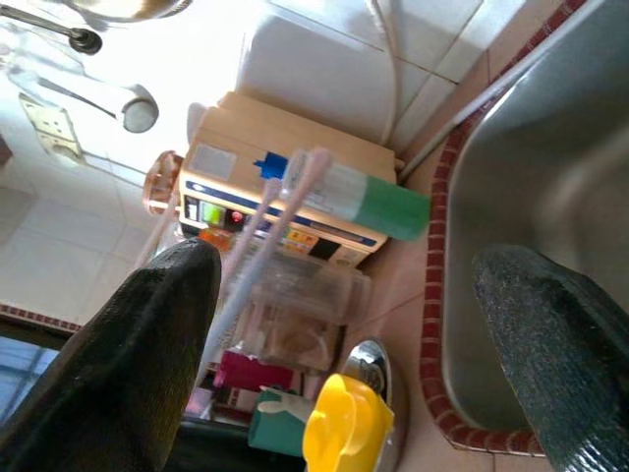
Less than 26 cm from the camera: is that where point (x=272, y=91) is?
No
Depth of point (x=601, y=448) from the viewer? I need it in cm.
6.0 cm
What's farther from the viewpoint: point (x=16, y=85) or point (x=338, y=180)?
Point (x=16, y=85)
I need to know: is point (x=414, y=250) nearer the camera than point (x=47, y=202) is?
Yes
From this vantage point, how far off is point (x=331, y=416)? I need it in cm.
40.1 cm
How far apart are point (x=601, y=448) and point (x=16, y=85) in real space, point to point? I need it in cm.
79.0 cm
